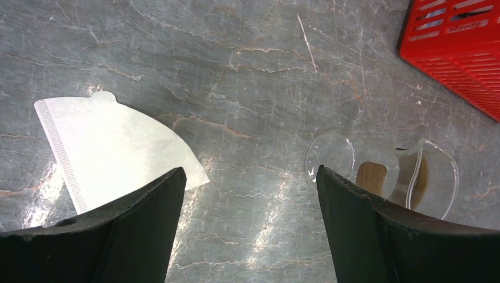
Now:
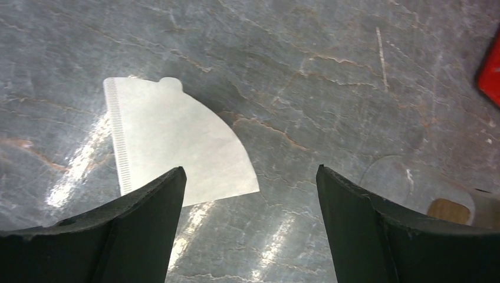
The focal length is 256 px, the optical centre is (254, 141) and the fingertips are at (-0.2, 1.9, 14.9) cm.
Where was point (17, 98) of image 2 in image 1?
out of view
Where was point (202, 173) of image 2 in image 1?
[152, 173]
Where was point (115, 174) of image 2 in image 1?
[65, 189]
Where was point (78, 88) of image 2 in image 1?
[8, 114]
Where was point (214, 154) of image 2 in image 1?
[160, 155]
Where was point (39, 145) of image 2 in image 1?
out of view
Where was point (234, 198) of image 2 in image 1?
[187, 191]
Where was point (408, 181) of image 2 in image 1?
[351, 150]
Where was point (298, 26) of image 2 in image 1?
[220, 24]
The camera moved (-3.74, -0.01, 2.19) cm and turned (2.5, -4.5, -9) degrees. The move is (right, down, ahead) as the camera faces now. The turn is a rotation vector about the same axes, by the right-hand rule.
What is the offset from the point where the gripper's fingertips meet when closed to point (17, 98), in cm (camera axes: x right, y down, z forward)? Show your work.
Same point in image 1: out of view, so can't triangulate
Estimated depth ≈ 17.7 cm
Right of the camera ≈ -16.6 cm
Down from the camera ≈ -3.1 cm
Offset = (right, down, depth) - fingertips = (-16.6, -3.1, 17.7) - (-0.2, 1.9, 14.9) = (-16.4, -5.0, 2.8) cm
Between the fingers? no
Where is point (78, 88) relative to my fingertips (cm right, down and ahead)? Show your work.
Same point in image 1: (8, 114)
Lens distortion: small
With the camera's turn undone = (8, 114) rotated by (-2.5, 4.5, 9) degrees = (51, 93)
Parallax in x = 51 - 78 = -27 px
Pixels from centre = 51 - 254 = -203 px
Depth = (focal length × move right - pixels from centre × move ahead) / parallax = (256 × (-3.74) - (-203) × 2.19) / (-27) = (-957.44 - (-444.57)) / (-27) = -512.87 / (-27) = 19.0 cm
Right of the camera ≈ -13.3 cm
Down from the camera ≈ -4.1 cm
Offset = (right, down, depth) - fingertips = (-13.3, -4.1, 19.0) - (-0.2, 1.9, 14.9) = (-13.1, -6.0, 4.1) cm
Between the fingers? no
